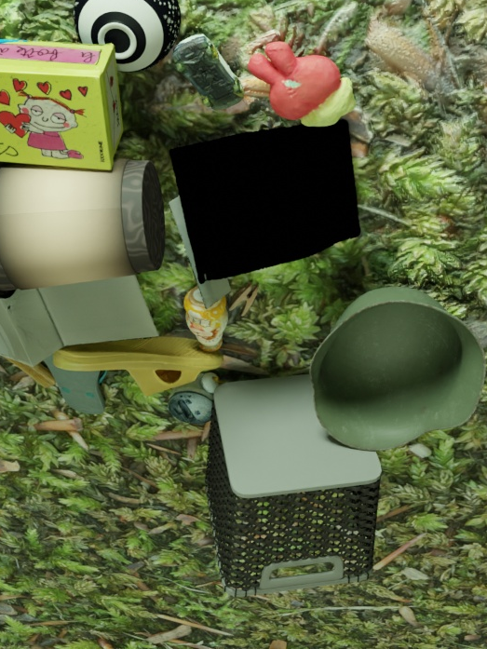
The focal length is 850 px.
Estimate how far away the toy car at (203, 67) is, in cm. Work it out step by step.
Opposite edges: (184, 39), (232, 106)
True size ~ 9.6 cm
Apparent size = sqrt((232 - 184)**2 + (106 - 39)**2) = 82 px
Distance = focal length * true size / apparent size = 850 * 9.6 / 82 = 99.5 cm
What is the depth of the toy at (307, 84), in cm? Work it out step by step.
Opposite edges: (269, 42), (335, 123)
True size ~ 12.0 cm
Apparent size = sqrt((335 - 269)**2 + (123 - 42)**2) = 104 px
Distance = focal length * true size / apparent size = 850 * 12.0 / 104 = 98.1 cm
